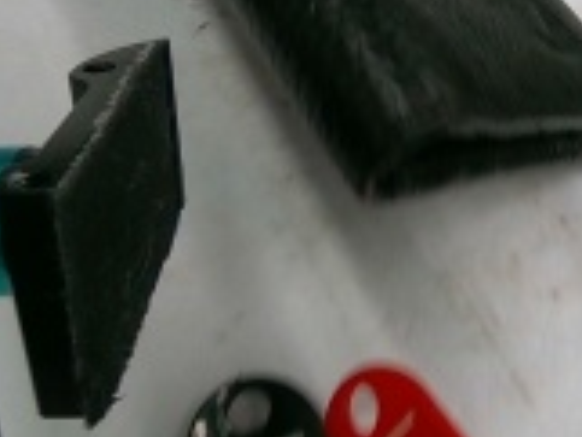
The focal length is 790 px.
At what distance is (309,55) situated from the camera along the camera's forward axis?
5.38 inches

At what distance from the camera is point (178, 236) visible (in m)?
0.15

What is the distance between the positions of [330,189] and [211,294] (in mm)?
32

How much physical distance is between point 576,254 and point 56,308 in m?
0.11

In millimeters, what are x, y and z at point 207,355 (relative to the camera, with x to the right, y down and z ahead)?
(-14, 23, 138)

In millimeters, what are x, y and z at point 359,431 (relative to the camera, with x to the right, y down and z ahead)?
(11, 33, 125)

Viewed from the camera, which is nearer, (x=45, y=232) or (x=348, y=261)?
(x=45, y=232)

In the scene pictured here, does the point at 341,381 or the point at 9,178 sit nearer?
the point at 9,178

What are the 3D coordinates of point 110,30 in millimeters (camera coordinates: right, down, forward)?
(-39, -41, 171)

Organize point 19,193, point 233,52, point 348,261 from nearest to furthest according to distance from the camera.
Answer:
point 19,193
point 348,261
point 233,52

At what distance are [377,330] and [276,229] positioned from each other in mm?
27

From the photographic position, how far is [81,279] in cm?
7.9

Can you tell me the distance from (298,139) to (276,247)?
0.03 m

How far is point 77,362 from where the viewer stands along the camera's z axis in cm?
8.0

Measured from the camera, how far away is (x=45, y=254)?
0.247 ft

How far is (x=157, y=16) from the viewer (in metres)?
0.17

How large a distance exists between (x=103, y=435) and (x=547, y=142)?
10.2 cm

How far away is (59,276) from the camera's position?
0.08m

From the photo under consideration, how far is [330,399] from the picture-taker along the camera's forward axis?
0.429ft

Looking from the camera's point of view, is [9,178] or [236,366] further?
[236,366]

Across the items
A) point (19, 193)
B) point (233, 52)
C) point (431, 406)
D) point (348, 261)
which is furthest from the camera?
point (233, 52)

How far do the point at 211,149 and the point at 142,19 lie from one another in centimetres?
3.8

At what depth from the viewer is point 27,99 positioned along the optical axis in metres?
0.16
